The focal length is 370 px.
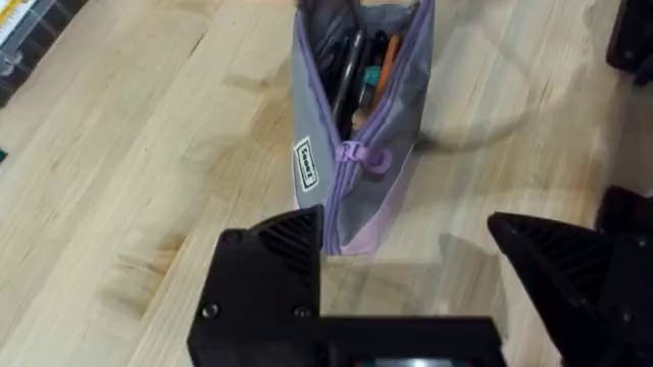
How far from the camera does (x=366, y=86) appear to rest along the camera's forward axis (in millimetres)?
341

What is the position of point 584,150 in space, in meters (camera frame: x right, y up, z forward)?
(0.239, 0.034, 0.340)

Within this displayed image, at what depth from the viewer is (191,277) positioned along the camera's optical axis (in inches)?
12.32

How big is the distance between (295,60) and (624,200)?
30.4 cm

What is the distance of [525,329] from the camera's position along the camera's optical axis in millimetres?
297

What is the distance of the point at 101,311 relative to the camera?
0.306m

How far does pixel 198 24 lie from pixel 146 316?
0.948ft

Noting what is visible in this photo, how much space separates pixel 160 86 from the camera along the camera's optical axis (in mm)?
368

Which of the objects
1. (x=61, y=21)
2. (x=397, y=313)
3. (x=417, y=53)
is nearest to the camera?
(x=417, y=53)

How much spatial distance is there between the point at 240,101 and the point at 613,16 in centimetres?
39.0

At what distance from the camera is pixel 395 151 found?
277 mm

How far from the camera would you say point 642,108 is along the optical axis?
35.1 cm

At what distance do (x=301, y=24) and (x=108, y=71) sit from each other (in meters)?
0.226

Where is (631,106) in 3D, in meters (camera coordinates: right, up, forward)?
(0.292, 0.077, 0.352)

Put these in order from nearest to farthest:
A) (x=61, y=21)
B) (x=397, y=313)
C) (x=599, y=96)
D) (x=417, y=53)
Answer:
(x=417, y=53)
(x=397, y=313)
(x=599, y=96)
(x=61, y=21)

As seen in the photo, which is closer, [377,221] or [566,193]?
[377,221]

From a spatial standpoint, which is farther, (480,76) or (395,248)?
(480,76)

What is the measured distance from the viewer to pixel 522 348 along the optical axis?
293 mm

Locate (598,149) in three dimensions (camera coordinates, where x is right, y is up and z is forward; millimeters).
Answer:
(252, 35, 340)

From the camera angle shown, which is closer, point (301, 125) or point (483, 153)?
point (301, 125)

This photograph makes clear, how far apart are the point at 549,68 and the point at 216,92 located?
0.328m

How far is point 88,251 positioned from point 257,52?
0.243m

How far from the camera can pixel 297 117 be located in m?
0.289
